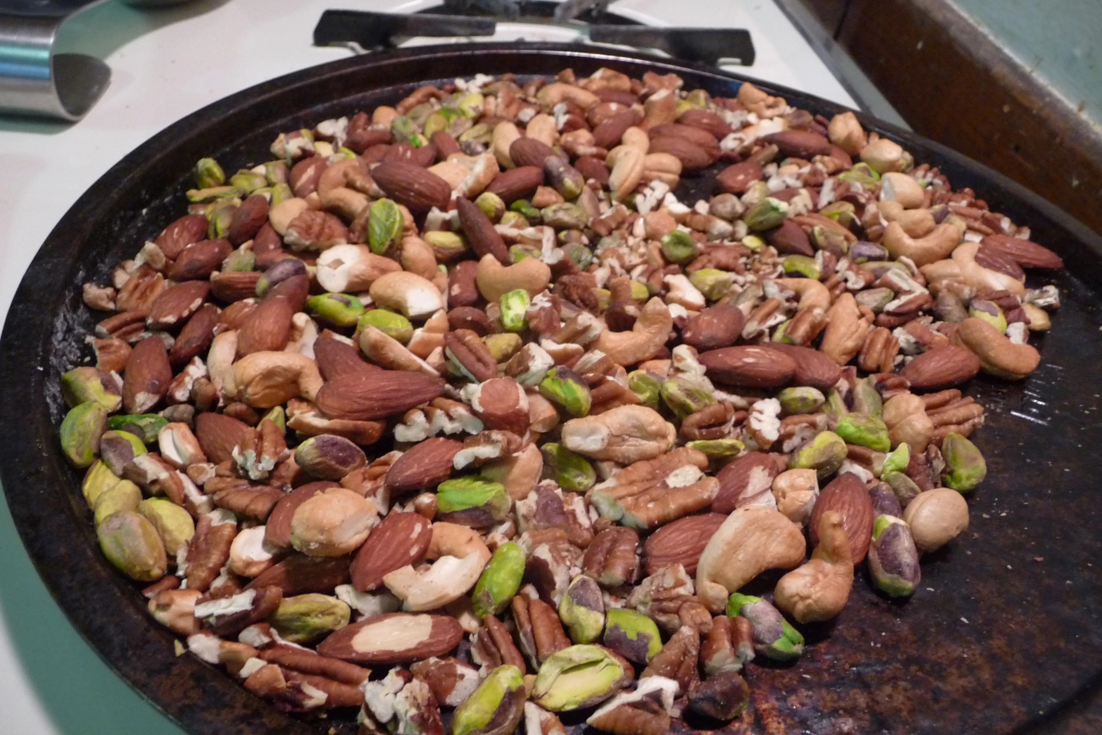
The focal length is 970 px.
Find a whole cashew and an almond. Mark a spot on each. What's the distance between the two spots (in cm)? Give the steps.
Whole cashew: pixel (820, 576), depth ≈ 16.6 cm
Almond: pixel (394, 638), depth ≈ 15.6 cm
Offset in the image plane ≈ 7.2 cm
Depth offset = 16.6 - 15.6 = 1.0 cm
Distance = √(offset in the image plane² + depth offset²) = √(7.2² + 1.0²) = 7.3 cm
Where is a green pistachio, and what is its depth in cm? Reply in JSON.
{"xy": [577, 678], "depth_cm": 15.3}
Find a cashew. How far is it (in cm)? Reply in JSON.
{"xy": [746, 552], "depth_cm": 16.6}
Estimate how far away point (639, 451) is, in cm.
18.4
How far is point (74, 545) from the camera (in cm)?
15.8
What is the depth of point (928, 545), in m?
0.18
